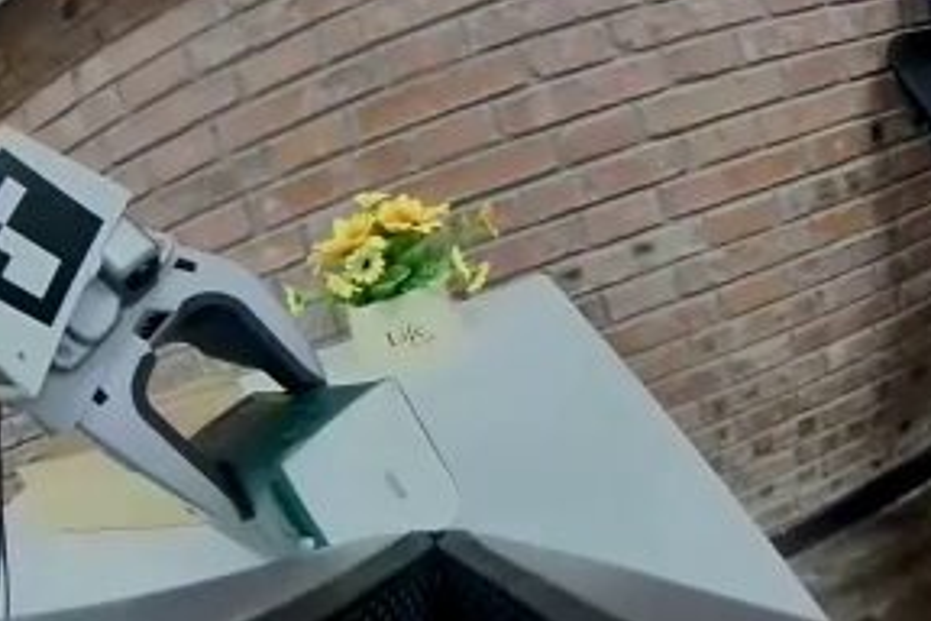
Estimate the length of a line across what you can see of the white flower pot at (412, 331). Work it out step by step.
Real size ≈ 11.9 cm
Edges: (354, 345), (460, 317)
Apparent size = √((460 − 354)² + (345 − 317)²) = 110 px
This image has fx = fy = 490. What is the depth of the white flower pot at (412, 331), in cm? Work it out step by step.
Distance = focal length × real size / apparent size = 490 × 11.9 / 110 = 53.0 cm
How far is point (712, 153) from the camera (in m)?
0.622
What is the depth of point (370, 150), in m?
0.631
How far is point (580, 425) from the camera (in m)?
0.319
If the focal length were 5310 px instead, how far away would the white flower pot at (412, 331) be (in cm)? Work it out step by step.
Distance = focal length × real size / apparent size = 5310 × 11.9 / 110 = 574.4 cm
